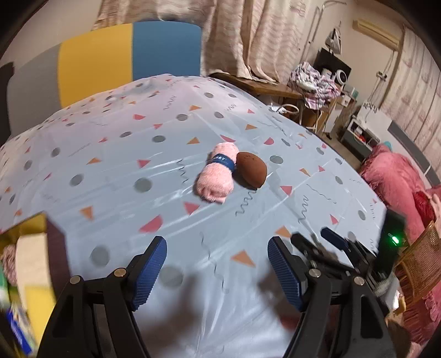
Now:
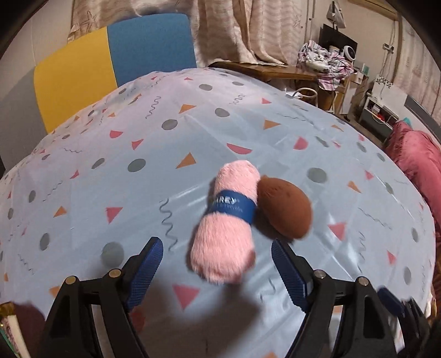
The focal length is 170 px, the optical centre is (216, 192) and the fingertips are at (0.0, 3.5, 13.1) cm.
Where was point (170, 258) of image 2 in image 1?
[183, 188]
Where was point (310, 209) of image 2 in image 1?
[266, 169]
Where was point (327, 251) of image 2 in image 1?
[278, 199]
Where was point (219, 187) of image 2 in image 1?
[215, 153]
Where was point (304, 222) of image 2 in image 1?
[262, 175]
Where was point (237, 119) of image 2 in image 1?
[228, 121]
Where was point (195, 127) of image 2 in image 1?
[199, 122]
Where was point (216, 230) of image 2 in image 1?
[214, 169]
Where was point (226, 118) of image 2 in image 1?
[221, 119]
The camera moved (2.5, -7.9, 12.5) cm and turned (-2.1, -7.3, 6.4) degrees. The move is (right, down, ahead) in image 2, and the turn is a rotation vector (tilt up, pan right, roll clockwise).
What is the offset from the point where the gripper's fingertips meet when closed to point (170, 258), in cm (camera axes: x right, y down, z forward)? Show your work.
In image 1: (183, 188)
Lens distortion: too large to triangulate
Depth by eye ≈ 15.5 cm
Right of the camera ≈ -4.6 cm
Down from the camera ≈ 6.6 cm
From the fingertips = (right, down, depth) - fingertips = (-4.6, 6.6, 15.5) - (0.0, 3.5, 13.1) = (-4.6, 3.1, 2.4) cm
Between the fingers? no
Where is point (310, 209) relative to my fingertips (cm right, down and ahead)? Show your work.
In image 1: (266, 169)
Lens distortion: noticeable, but triangulation still works here
Without the rotation = (266, 169) rotated by (2.1, 7.3, -6.4) degrees = (287, 154)
Shift in y = 154 - 209 = -55 px
Pixels from centre = 154 - 192 = -38 px
Depth = (focal length * move down - pixels from centre * move ahead) / shift = (170 * (-7.9) - (-38) * 12.5) / (-55) = (-1343 - (-475)) / (-55) = -868 / (-55) = 15.8 cm
Right of the camera ≈ 9.9 cm
Down from the camera ≈ 1.7 cm
From the fingertips = (right, down, depth) - fingertips = (9.9, 1.7, 15.8) - (0.0, 3.5, 13.1) = (9.9, -1.8, 2.7) cm
Between the fingers? no
